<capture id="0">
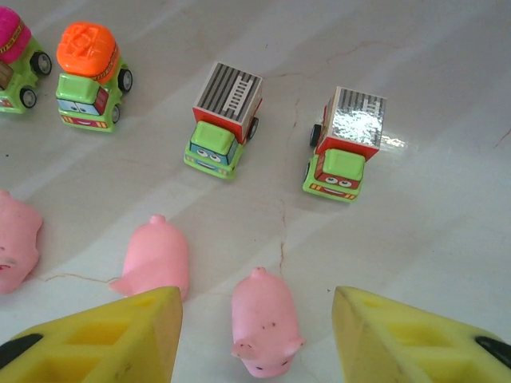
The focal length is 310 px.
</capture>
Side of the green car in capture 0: left.
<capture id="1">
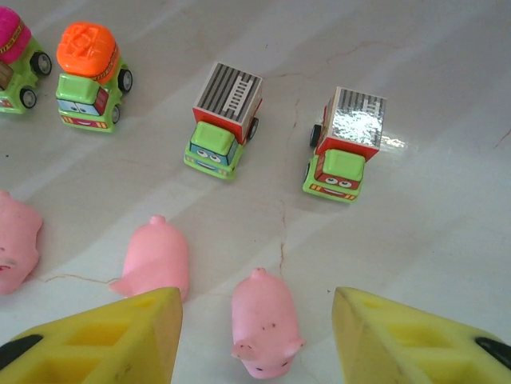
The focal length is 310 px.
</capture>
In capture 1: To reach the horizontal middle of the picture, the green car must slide right.
